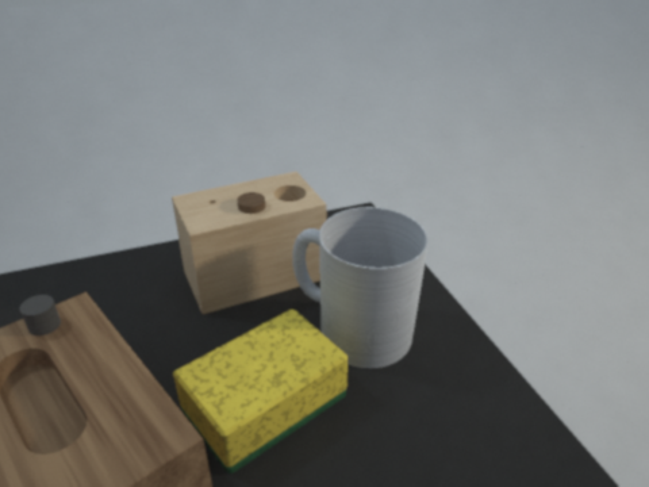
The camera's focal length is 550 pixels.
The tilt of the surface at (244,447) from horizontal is 89 degrees.
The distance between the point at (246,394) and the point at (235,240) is 0.13 m.
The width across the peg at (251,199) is 0.02 m.
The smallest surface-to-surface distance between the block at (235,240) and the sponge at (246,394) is 0.06 m.
